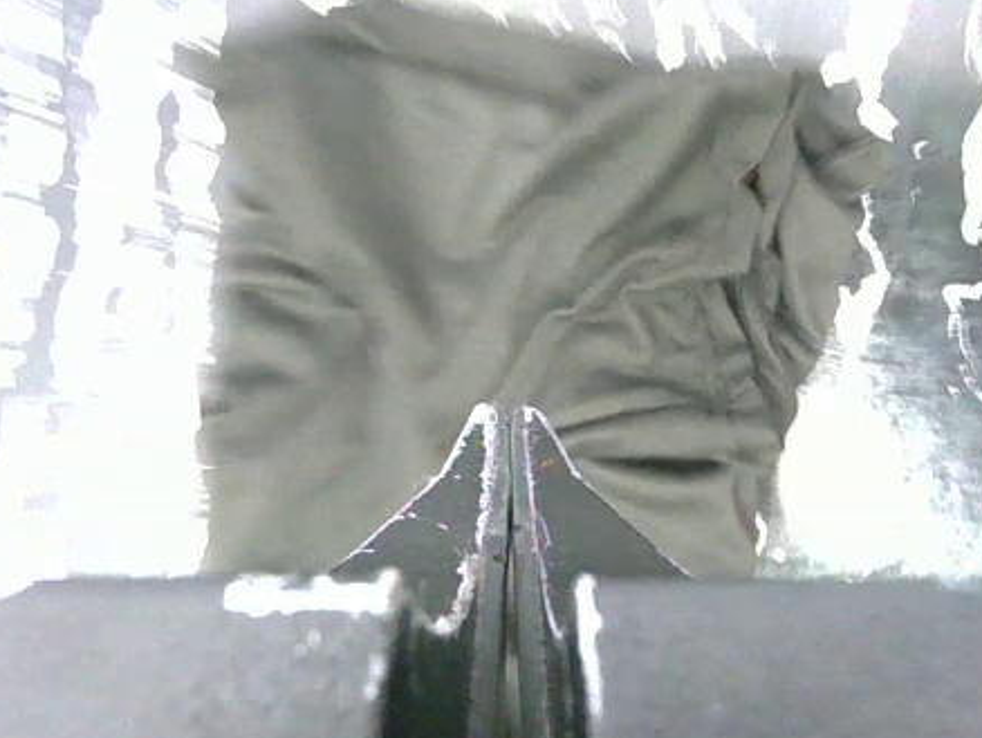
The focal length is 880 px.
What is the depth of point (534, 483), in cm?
10.6
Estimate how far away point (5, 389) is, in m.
0.423
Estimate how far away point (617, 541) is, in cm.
8.9
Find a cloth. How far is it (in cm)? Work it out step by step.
Position in the image: (478, 209)
Edges: (214, 277), (837, 289)
Size in the image = sqrt((837 - 214)^2 + (289 - 277)^2) = 623 px
Actual size ≈ 26.4 cm
Depth = focal length * actual size / size in the image = 880 * 26.4 / 623 = 37.3 cm
